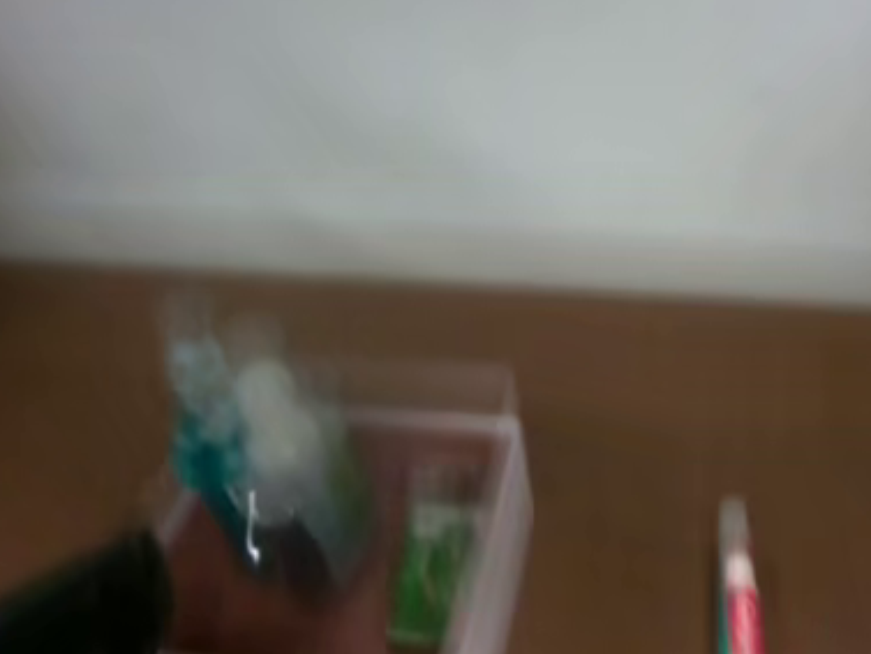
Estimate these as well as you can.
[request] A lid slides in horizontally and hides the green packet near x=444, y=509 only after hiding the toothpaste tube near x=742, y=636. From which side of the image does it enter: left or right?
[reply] right
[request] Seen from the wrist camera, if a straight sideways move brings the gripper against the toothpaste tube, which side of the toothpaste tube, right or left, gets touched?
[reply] left
